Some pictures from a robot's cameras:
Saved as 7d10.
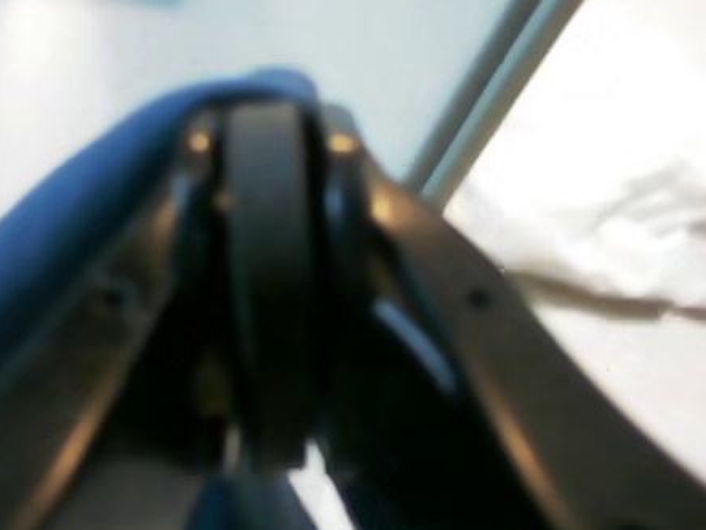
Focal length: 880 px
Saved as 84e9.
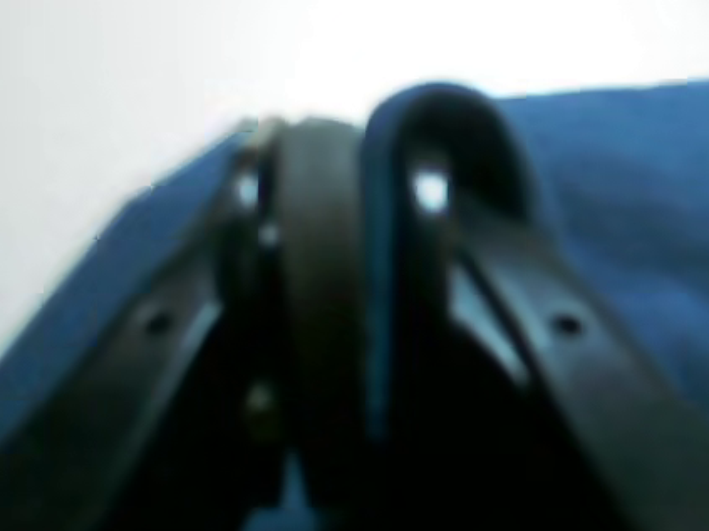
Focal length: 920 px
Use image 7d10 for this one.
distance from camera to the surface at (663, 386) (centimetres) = 54.4
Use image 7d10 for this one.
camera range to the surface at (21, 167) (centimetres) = 45.1
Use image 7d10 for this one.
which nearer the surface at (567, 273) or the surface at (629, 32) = surface at (567, 273)
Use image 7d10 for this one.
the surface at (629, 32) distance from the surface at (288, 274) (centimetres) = 80.0
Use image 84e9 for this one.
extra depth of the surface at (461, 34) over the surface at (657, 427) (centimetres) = 25.7
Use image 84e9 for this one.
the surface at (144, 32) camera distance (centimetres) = 33.4
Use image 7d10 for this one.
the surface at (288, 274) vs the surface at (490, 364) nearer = surface at (490, 364)
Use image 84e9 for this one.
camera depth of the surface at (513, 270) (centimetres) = 9.0
